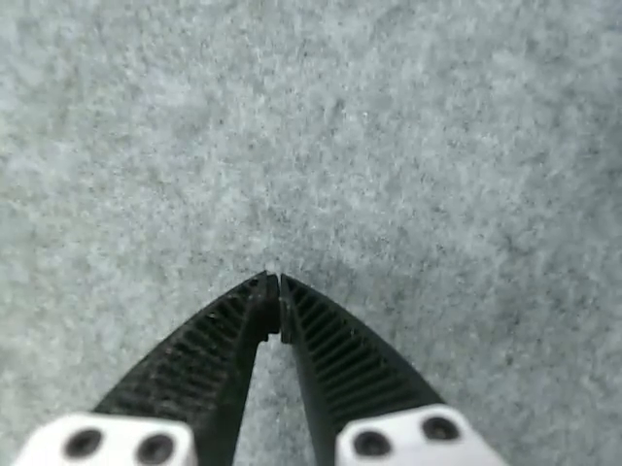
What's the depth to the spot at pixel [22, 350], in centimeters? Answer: 14 cm.
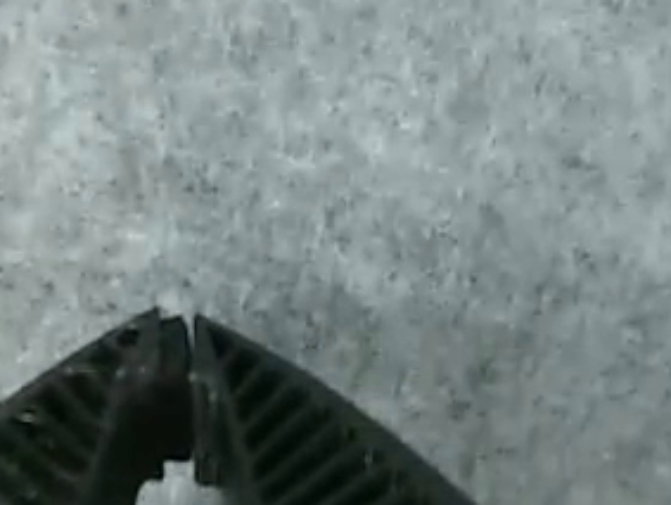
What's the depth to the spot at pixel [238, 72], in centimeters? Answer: 14 cm.
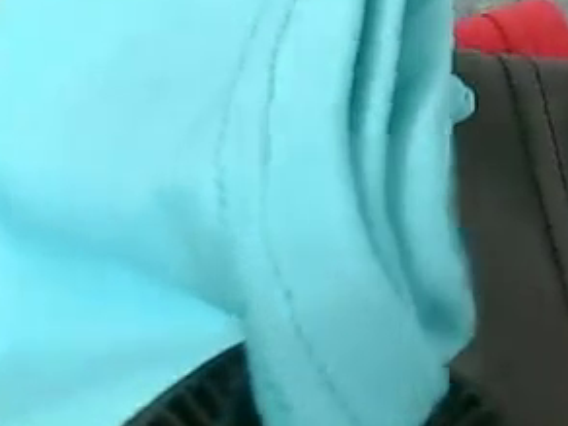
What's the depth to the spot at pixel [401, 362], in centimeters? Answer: 12 cm.
